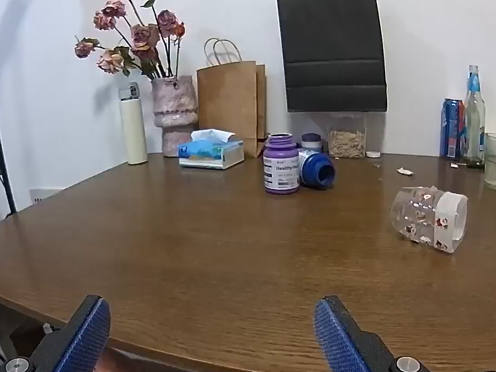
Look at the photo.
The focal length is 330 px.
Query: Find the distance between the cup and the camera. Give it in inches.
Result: 19.4
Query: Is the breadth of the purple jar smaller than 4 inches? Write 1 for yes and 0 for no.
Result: 1
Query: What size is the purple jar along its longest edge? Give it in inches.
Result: 4.0
